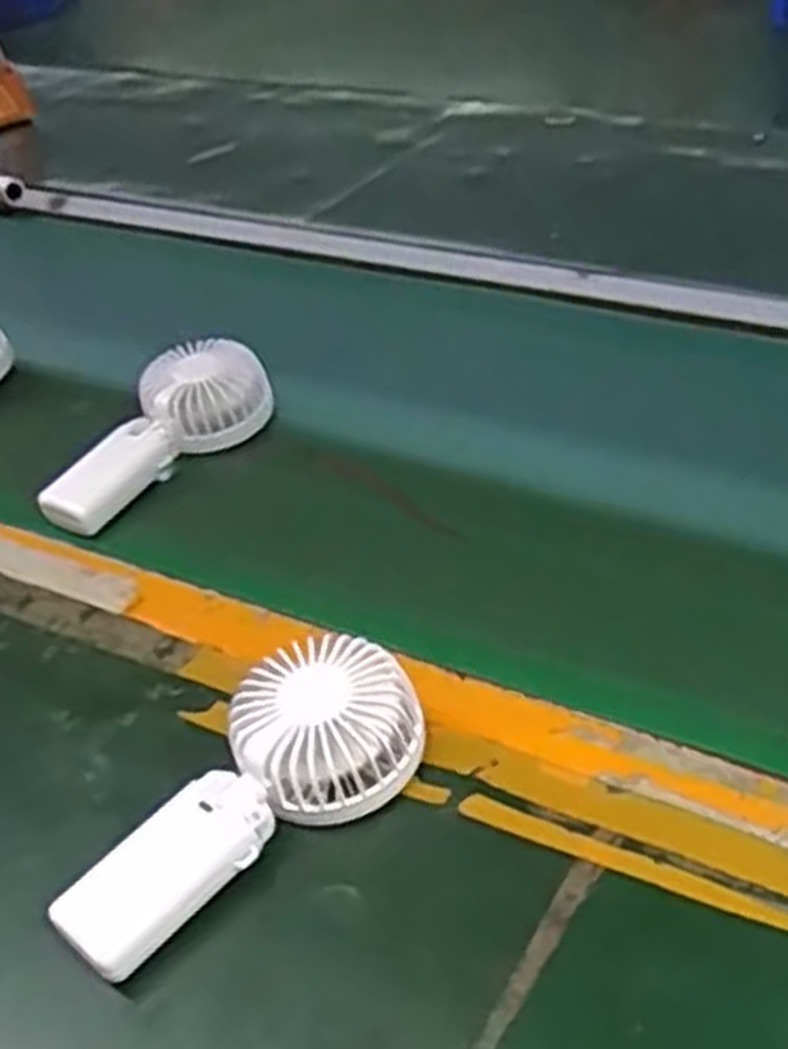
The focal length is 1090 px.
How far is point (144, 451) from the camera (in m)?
0.726
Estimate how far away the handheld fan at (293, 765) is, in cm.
49.0
